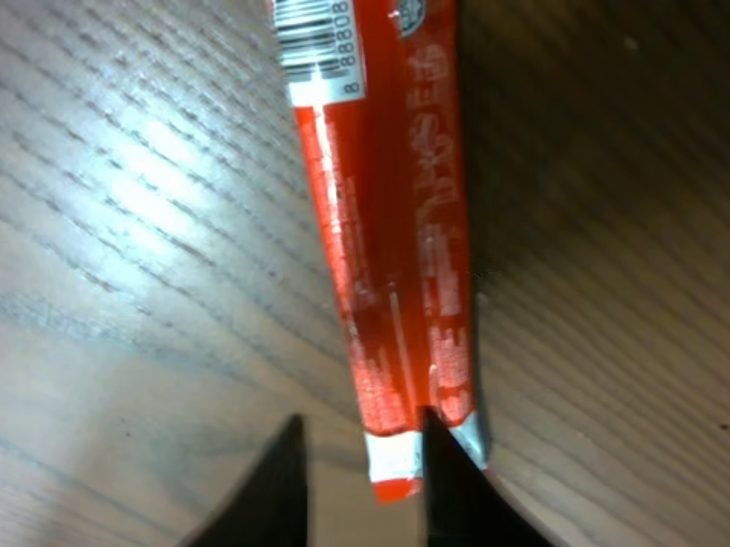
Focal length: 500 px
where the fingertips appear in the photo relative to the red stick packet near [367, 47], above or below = Below.
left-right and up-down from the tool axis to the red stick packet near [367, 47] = Right 0 in / up 3 in.
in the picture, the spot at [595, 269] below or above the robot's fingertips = Above.
